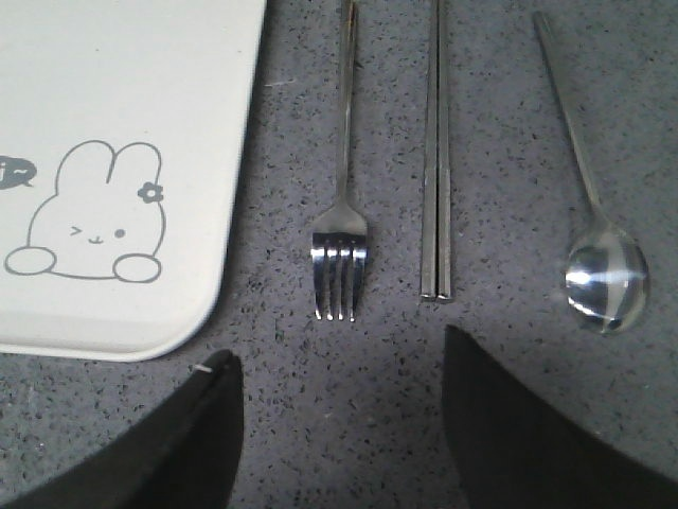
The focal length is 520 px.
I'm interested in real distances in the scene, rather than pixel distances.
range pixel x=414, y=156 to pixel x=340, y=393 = 12.0 cm
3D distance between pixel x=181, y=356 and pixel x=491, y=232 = 14.7 cm
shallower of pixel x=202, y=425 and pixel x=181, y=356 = pixel x=202, y=425
